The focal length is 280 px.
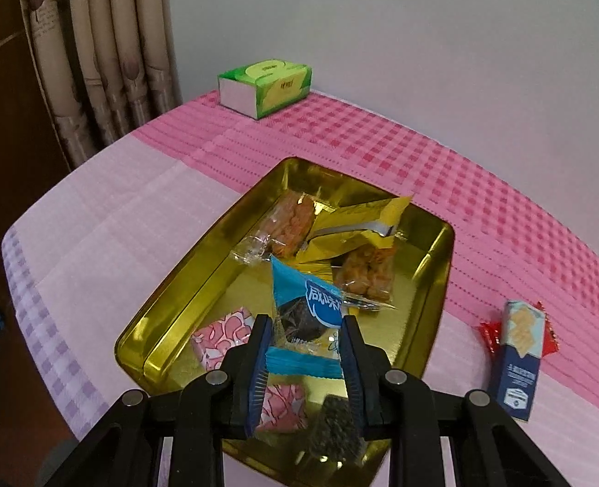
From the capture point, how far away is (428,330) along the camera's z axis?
0.18 metres

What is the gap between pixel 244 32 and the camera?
0.49 meters

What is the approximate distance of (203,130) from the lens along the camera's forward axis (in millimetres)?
388

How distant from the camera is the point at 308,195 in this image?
0.937 feet

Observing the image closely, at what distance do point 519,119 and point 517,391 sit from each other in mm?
375

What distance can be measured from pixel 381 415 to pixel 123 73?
92.3 cm

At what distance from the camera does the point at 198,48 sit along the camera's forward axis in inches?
23.29

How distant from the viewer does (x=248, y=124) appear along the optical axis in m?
0.40

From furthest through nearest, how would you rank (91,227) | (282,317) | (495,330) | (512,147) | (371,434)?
(512,147) → (91,227) → (495,330) → (282,317) → (371,434)

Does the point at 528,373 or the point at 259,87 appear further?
the point at 259,87

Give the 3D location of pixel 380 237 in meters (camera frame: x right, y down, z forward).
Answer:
(0.058, -0.004, 0.197)

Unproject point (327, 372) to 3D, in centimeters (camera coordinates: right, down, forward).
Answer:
(1.2, 5.3, 10.8)

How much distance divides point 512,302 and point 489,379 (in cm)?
7.3

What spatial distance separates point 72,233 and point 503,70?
0.61 m

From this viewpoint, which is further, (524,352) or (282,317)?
(524,352)

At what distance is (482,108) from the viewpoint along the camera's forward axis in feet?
1.09

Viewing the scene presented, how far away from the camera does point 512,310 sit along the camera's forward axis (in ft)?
0.64

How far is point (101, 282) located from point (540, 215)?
60.1 cm

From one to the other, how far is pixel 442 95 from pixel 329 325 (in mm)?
426

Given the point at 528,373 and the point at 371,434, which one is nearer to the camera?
the point at 371,434

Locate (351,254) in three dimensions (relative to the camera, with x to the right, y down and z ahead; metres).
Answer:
(0.044, 0.009, 0.235)

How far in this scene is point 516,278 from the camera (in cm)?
25.6

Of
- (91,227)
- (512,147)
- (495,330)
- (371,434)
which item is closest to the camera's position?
(371,434)
